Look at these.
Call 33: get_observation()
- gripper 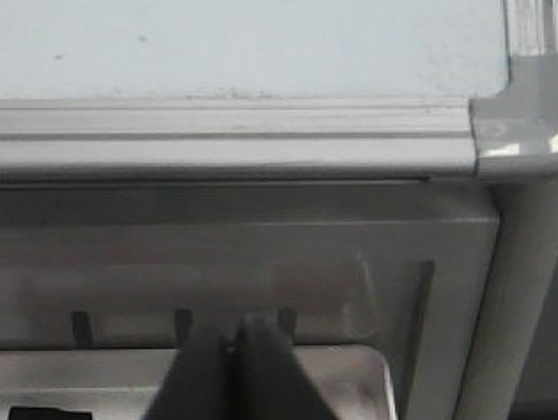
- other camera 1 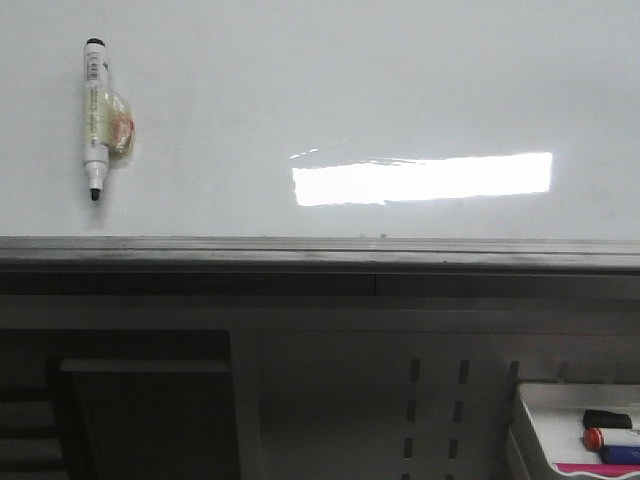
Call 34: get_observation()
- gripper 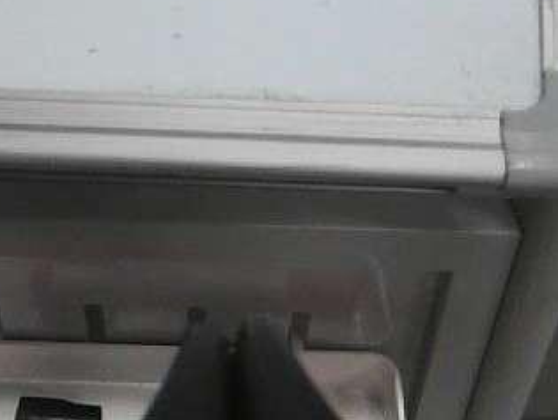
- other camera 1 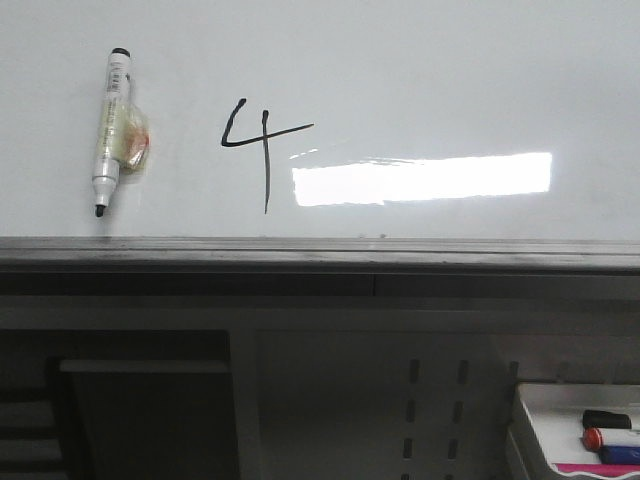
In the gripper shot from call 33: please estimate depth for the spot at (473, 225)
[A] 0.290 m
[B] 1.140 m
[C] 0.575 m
A
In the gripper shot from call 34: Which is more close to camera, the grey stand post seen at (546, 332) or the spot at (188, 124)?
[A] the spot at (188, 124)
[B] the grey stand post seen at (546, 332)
A
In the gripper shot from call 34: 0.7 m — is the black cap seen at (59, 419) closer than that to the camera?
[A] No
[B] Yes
B
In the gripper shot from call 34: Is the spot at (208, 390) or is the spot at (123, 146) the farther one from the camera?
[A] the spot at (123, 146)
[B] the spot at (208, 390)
A
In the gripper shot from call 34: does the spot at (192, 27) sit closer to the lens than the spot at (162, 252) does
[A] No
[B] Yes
B
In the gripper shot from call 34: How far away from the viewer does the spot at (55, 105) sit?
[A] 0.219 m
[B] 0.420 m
A
